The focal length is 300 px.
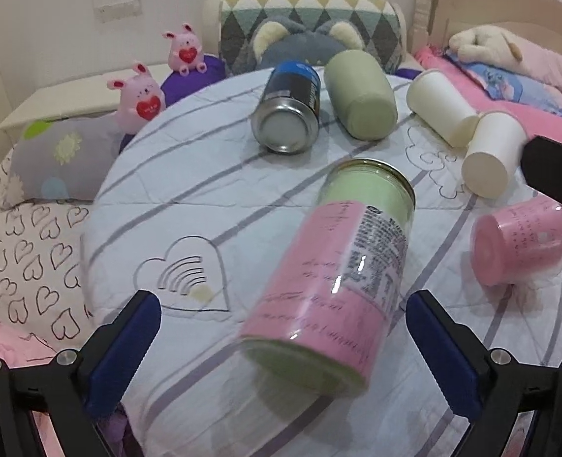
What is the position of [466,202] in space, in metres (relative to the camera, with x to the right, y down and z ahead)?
(0.176, -0.022, 0.250)

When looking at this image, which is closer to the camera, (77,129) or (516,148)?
(516,148)

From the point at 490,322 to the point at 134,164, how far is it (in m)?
0.339

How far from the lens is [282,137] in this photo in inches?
10.75

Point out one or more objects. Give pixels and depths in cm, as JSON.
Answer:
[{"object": "round table", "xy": [199, 187], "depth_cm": 25.3}]

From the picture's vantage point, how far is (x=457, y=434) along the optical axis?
0.124m

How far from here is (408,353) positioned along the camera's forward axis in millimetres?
162

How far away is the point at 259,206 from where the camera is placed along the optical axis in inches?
9.48

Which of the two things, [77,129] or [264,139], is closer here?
[264,139]

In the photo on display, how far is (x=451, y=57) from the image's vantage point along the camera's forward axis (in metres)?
0.946

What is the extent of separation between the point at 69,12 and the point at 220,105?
1292 millimetres

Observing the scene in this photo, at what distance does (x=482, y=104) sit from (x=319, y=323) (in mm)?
980

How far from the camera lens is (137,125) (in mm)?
539

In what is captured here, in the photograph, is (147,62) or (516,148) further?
(147,62)

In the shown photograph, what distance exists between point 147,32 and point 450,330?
1409mm

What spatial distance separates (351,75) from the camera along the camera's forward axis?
0.976ft

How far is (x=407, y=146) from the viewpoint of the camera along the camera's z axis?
1.005 feet

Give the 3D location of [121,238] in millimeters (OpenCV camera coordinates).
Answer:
(-124, 9, 214)
